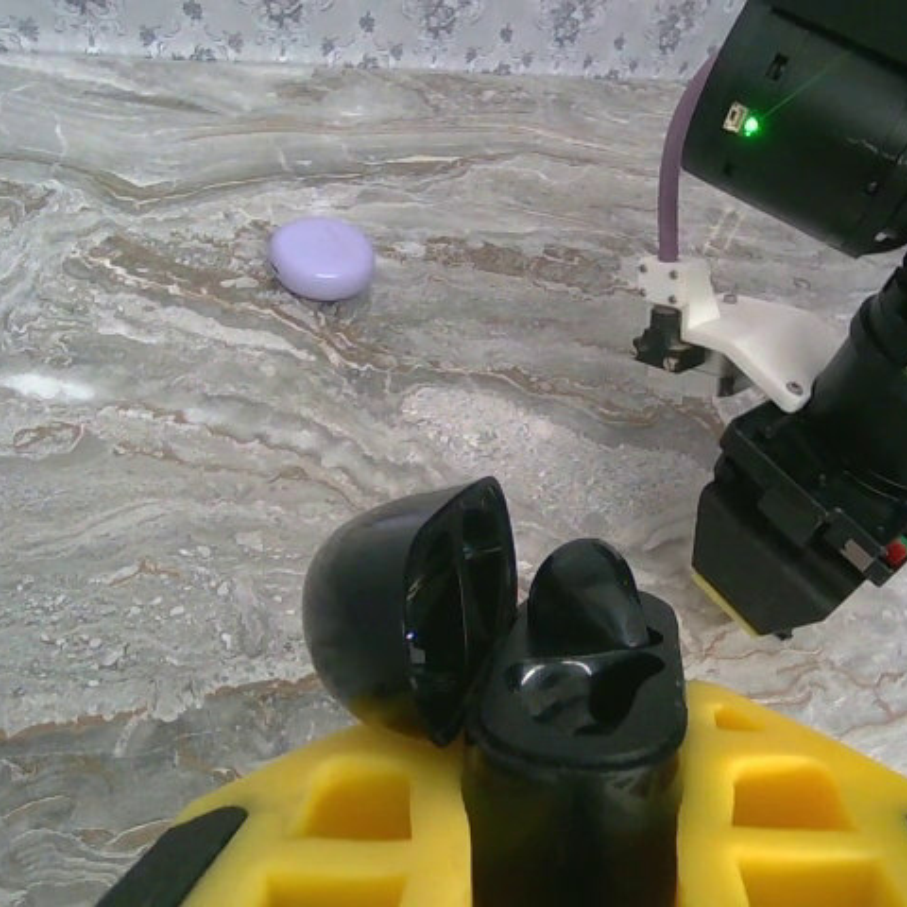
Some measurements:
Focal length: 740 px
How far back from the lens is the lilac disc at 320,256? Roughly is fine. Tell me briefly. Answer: The distance between the lens and the lilac disc at 320,256 is 0.35m.
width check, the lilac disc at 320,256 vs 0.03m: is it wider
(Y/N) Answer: Y
